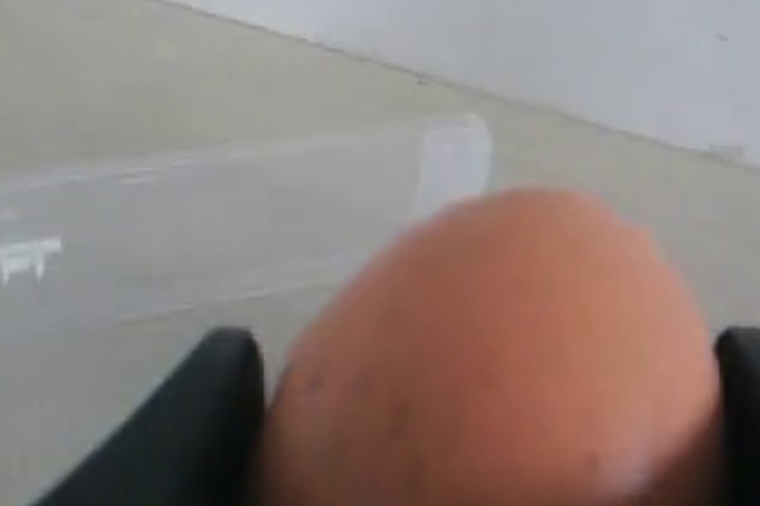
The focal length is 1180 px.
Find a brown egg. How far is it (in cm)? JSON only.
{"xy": [490, 471], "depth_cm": 8.7}
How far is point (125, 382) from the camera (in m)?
0.43
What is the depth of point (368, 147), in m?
0.48
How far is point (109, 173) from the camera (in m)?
0.45
